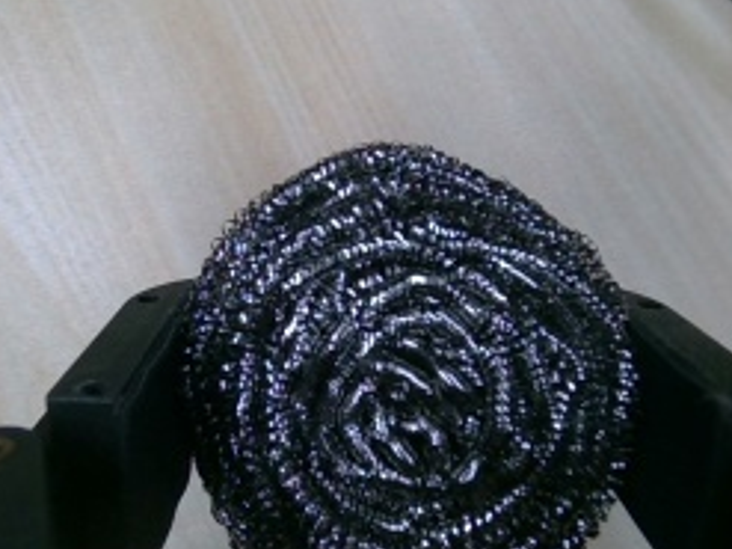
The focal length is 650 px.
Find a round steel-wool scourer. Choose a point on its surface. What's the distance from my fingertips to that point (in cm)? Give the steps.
Where the fingertips would meet: pixel (375, 325), depth ≈ 11.2 cm
Round steel-wool scourer: pixel (410, 372), depth ≈ 7.3 cm
Forward = object depth - fingertip depth = 7.3 - 11.2 = -3.9 cm
Right of the fingertips ≈ 0.1 cm
Down from the fingertips ≈ 0.3 cm
Total distance = sqrt(forward^2 + right^2 + down^2) = sqrt((-3.9)^2 + 0.1^2 + 0.3^2) = 3.9 cm
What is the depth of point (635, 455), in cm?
8.2
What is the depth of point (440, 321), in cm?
7.3
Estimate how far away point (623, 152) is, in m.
0.137
